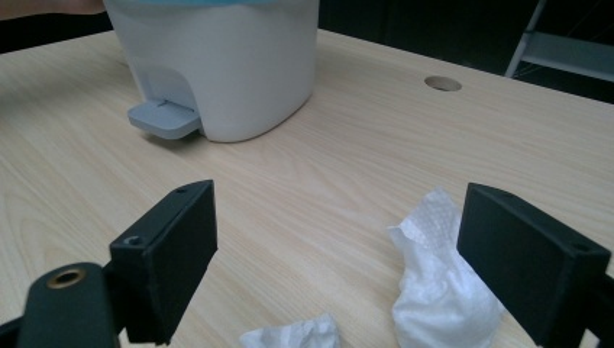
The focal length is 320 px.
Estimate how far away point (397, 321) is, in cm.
15.8
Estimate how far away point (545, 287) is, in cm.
6.9
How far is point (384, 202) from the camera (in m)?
0.253
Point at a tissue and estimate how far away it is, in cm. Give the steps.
Pixel: (310, 334)
Opposite edges: (251, 330), (336, 330)
Span in pixels = 336 - 251 = 85 px
Physical span: about 4.3 cm
Depth = focal length * physical span / span in pixels = 320 * 4.3 / 85 = 16.2 cm
